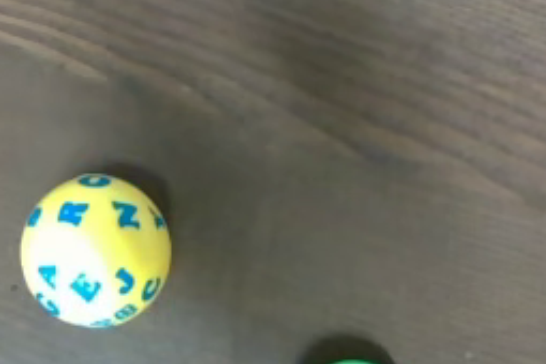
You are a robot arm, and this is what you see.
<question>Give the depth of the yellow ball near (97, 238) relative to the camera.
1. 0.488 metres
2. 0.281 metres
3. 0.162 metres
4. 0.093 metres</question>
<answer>2. 0.281 metres</answer>
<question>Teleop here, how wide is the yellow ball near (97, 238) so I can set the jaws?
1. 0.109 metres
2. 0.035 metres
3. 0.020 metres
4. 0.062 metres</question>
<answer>4. 0.062 metres</answer>
